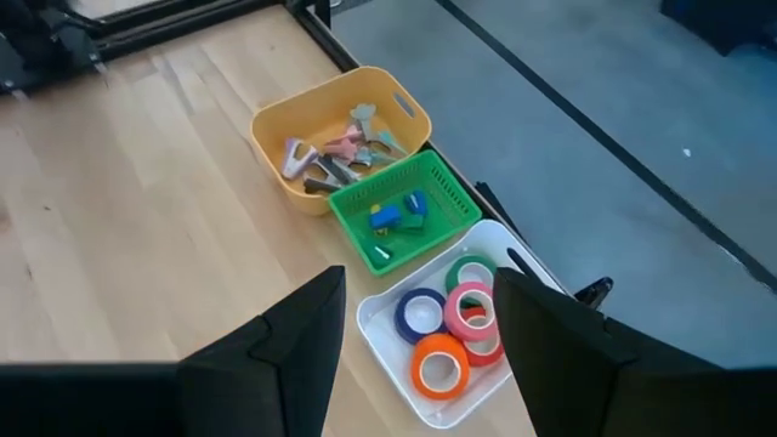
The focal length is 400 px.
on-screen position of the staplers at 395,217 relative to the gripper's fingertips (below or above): above
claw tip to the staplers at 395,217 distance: 37 cm
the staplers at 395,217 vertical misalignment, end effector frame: 12 cm down
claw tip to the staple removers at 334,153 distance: 44 cm
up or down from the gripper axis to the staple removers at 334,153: down
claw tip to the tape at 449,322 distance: 33 cm
